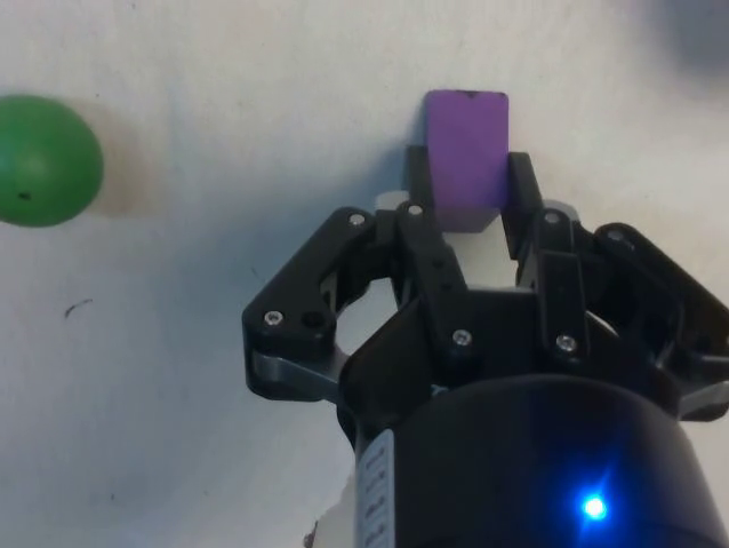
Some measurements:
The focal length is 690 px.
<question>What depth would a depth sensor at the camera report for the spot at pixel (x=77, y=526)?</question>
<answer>~37.8 centimeters</answer>
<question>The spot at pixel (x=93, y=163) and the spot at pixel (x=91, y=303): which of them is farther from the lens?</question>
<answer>the spot at pixel (x=91, y=303)</answer>
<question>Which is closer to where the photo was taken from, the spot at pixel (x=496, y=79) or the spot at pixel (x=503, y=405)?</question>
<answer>the spot at pixel (x=503, y=405)</answer>
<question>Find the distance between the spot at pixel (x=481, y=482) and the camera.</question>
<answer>~10.3 centimeters</answer>
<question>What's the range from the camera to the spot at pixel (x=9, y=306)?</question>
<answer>~29.2 centimeters</answer>
